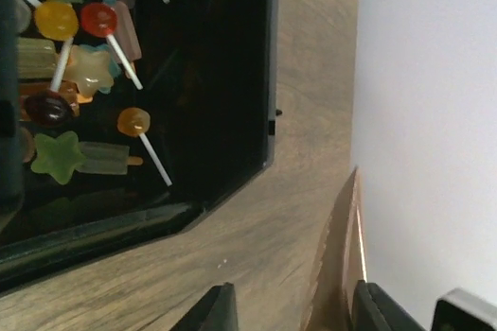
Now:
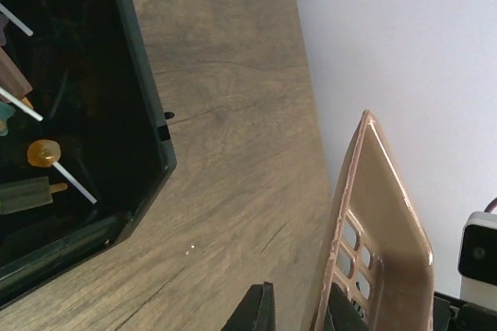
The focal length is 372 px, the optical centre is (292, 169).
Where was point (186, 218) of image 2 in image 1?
[227, 230]
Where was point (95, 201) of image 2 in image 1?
[170, 184]
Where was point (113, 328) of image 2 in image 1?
[136, 328]
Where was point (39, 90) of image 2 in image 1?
[145, 60]
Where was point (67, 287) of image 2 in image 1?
[110, 270]
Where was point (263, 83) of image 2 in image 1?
[316, 117]
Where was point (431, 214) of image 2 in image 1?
[442, 287]
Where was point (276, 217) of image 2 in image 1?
[298, 253]
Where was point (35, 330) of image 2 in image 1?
[70, 308]
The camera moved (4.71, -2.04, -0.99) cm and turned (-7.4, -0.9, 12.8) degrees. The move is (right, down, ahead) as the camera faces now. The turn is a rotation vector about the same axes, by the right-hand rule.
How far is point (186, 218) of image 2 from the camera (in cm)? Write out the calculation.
Match in image 1: (227, 230)
Lens distortion: small
Without the rotation = (227, 230) rotated by (7.4, 0.9, -12.8) degrees = (243, 194)
Parallax in x = 243 − 186 = 57 px
Pixels from centre = 243 − 292 = -49 px
Depth = (focal length × move right − pixels from centre × move ahead) / parallax = (372 × 4.71 − (-49) × (-0.99)) / 57 = (1752.12 − 48.51) / 57 = 1703.61 / 57 = 29.9 cm
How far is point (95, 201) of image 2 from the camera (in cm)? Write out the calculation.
Match in image 1: (170, 184)
Lens distortion: small
Without the rotation = (170, 184) rotated by (7.4, 0.9, -12.8) degrees = (178, 162)
Parallax in x = 178 − 95 = 83 px
Pixels from centre = 178 − 292 = -114 px
Depth = (focal length × move right − pixels from centre × move ahead) / parallax = (372 × 4.71 − (-114) × (-0.99)) / 83 = (1752.12 − 112.86) / 83 = 1639.26 / 83 = 19.8 cm
